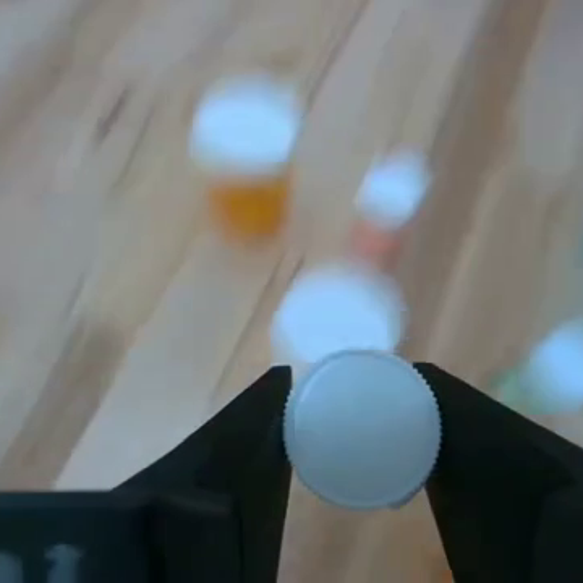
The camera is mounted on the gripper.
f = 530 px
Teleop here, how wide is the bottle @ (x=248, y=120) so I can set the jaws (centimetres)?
4.4
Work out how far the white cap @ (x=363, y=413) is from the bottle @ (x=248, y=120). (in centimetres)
17.5
